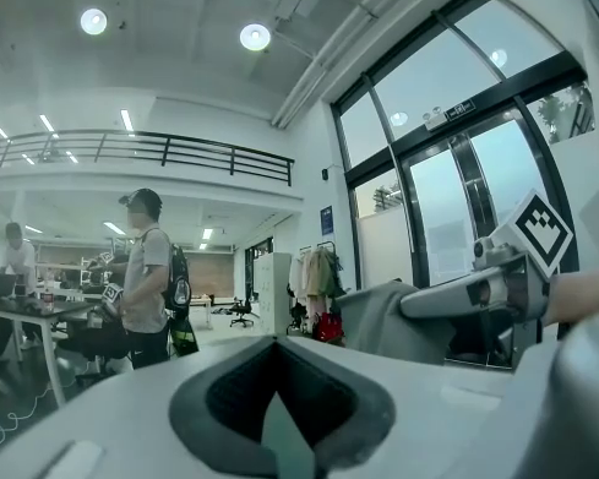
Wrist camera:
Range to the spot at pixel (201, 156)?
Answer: 2.9 metres
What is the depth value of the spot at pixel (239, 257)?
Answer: 5.9 metres
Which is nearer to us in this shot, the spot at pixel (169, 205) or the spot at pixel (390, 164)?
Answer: The spot at pixel (390, 164)
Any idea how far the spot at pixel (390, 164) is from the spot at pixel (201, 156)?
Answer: 3.0 metres
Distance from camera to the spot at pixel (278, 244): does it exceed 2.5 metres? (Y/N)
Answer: Y
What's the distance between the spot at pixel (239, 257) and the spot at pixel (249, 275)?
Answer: 0.8 metres
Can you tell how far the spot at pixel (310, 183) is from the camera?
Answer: 3.4 metres
